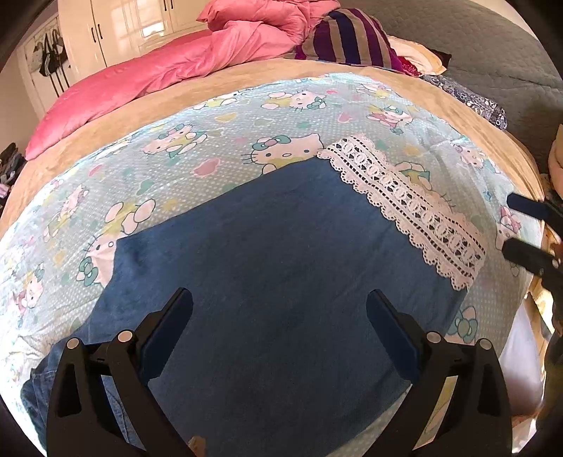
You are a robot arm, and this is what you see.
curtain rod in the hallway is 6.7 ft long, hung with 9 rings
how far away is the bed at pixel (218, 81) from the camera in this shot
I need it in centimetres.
Approximately 47.7 cm.
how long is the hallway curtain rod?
6.7 ft
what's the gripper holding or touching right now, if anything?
Seems to be the dark blue cloth.
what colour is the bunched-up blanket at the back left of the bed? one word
Pink
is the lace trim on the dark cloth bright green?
No, it's cream/off-white.
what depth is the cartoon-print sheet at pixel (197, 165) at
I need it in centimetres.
25.2 cm, roughly.
